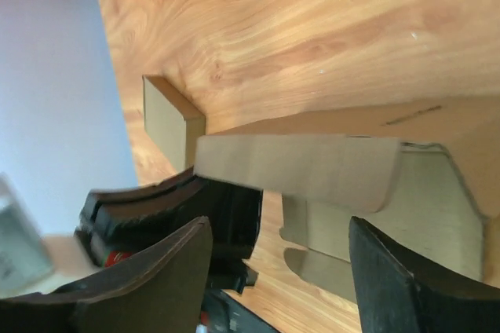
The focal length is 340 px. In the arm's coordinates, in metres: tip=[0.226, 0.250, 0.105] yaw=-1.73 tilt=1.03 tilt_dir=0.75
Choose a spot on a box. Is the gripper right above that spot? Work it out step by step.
Box: at (427, 165)
Going straight down, the gripper lands at: (393, 185)
Error right in the image ≈ 0.020 m
Error up in the image ≈ 0.017 m
Image right, in the arm's axes = (cos(yaw), sin(yaw)) = (cos(-1.73), sin(-1.73)) = (-0.159, -0.987)
Image up, in the arm's axes = (-sin(yaw), cos(yaw)) = (0.987, -0.159)
Move = error right * image right + error up * image up = 0.020 * (-0.159, -0.987) + 0.017 * (0.987, -0.159) = (0.014, -0.022) m
Target = tip + move = (0.226, 0.250) + (0.014, -0.022) = (0.240, 0.228) m
Length of the move = sqrt(0.014^2 + (-0.022)^2) = 0.026 m
Lined up (within 0.02 m)? 0.026 >= 0.02, so no
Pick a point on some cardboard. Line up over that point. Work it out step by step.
Cardboard: at (175, 121)
Going straight down, the gripper lands at: (393, 185)
Error right in the image ≈ -0.272 m
Error up in the image ≈ 0.014 m
Image right, in the arm's axes = (cos(yaw), sin(yaw)) = (cos(-1.73), sin(-1.73)) = (-0.159, -0.987)
Image up, in the arm's axes = (-sin(yaw), cos(yaw)) = (0.987, -0.159)
Move = error right * image right + error up * image up = -0.272 * (-0.159, -0.987) + 0.014 * (0.987, -0.159) = (0.057, 0.266) m
Target = tip + move = (0.226, 0.250) + (0.057, 0.266) = (0.283, 0.516) m
Length of the move = sqrt(0.057^2 + 0.266^2) = 0.272 m
Lined up already (within 0.02 m)? 0.272 >= 0.02, so no
